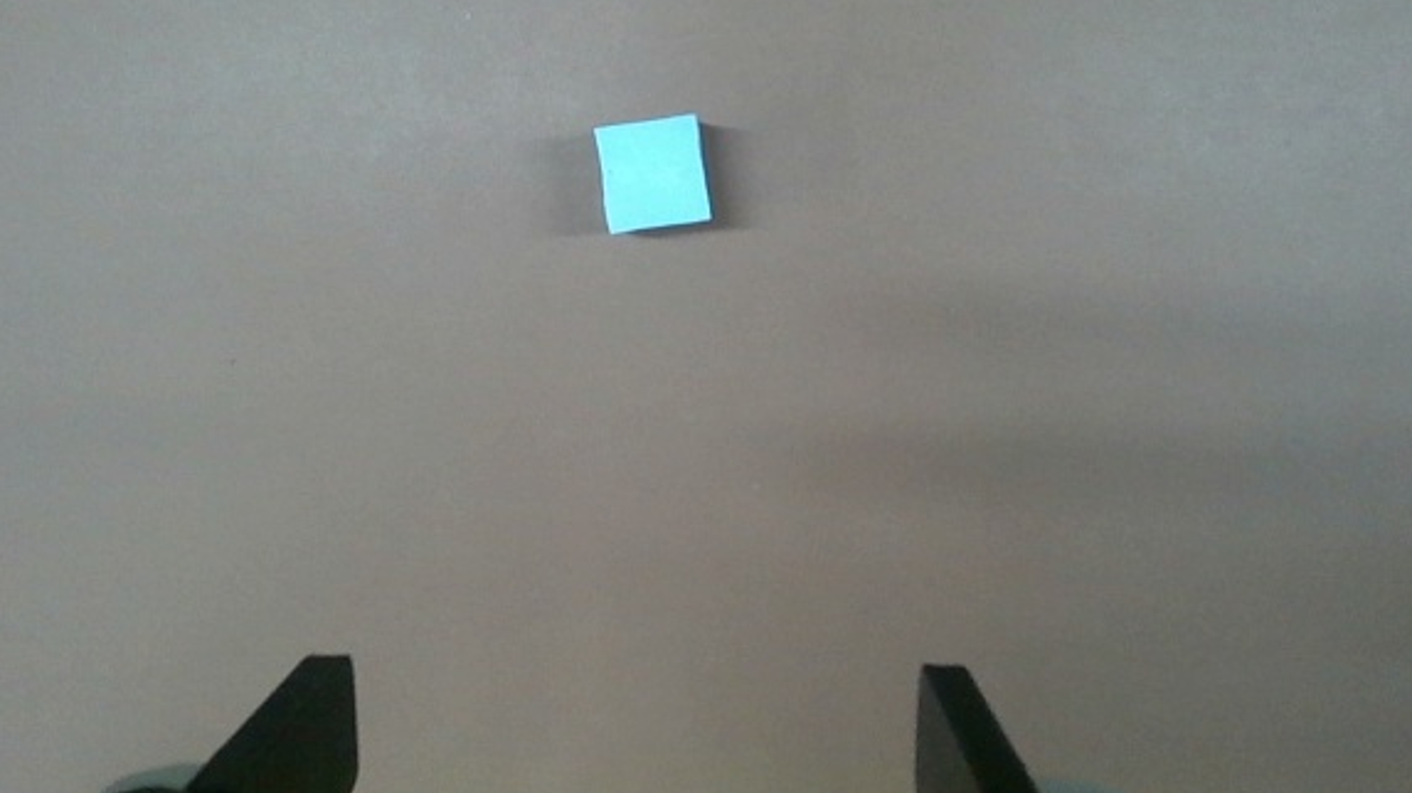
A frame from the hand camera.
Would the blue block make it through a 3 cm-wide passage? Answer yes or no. no
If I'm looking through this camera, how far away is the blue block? roughly 53.9 cm
